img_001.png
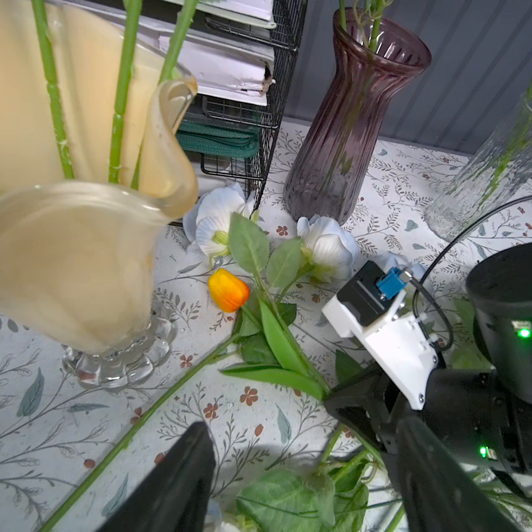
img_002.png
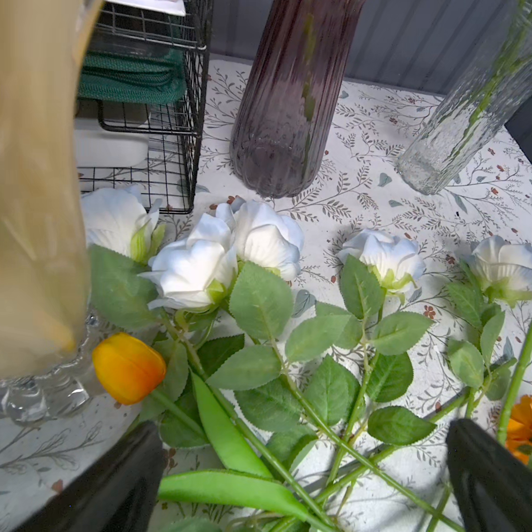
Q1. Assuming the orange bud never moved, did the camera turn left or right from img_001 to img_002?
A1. right

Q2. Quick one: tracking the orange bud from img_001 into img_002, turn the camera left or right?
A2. left

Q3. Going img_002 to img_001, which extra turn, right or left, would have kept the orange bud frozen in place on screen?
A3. right

